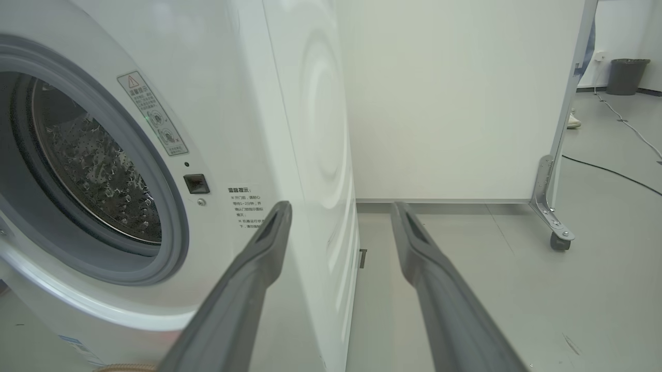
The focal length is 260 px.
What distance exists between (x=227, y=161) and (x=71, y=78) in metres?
0.160

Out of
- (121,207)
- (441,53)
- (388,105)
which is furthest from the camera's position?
(388,105)

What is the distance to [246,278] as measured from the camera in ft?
0.221

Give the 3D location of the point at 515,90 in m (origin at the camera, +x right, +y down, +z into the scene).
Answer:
(0.485, -0.252, 0.657)

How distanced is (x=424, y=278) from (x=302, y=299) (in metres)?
0.236

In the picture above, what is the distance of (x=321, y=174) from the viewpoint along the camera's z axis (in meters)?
0.338

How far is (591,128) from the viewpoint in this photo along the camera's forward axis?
1438mm

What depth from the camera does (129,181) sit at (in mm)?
474

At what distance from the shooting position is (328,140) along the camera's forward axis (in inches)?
15.14

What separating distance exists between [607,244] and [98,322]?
3.869 ft

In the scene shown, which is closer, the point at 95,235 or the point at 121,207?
the point at 95,235

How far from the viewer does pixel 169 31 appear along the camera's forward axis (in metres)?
0.165

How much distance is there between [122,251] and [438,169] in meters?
0.801

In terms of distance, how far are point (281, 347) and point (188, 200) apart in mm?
228

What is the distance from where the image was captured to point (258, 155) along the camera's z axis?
0.655 feet

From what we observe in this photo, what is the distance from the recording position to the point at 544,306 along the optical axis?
54.9 centimetres

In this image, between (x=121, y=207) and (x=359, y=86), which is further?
(x=359, y=86)

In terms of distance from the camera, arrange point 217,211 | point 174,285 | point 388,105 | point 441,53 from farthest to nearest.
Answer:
1. point 388,105
2. point 441,53
3. point 174,285
4. point 217,211

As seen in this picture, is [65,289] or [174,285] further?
[65,289]

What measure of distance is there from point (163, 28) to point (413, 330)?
63.2cm

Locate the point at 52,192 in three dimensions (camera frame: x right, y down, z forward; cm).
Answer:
(-42.3, 1.0, 36.4)

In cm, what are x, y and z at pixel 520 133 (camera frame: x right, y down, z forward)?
(53.5, -14.7, 70.9)

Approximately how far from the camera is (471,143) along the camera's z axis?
74.7 centimetres
